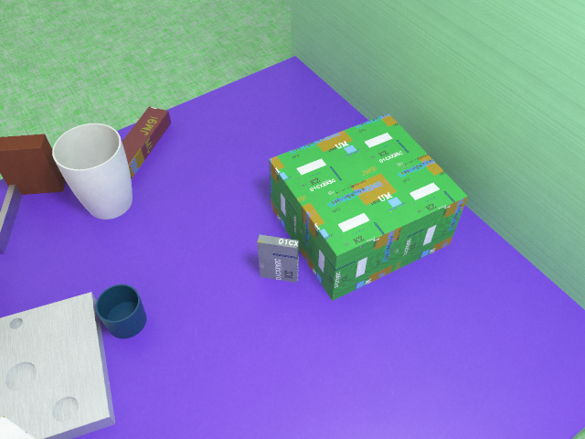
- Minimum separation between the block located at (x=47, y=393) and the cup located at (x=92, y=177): 12.1 cm
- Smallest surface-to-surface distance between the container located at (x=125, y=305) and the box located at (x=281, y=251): 14.1 cm
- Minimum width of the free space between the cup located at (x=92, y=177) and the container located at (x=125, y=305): 12.8 cm
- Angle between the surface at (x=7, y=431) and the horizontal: 0 deg
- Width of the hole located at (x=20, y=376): 3.2 cm
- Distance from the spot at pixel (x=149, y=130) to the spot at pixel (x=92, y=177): 17.1 cm
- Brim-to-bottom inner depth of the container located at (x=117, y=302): 3.5 cm
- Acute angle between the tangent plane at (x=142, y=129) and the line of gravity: 90 deg
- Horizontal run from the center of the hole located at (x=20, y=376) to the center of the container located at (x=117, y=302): 12.0 cm
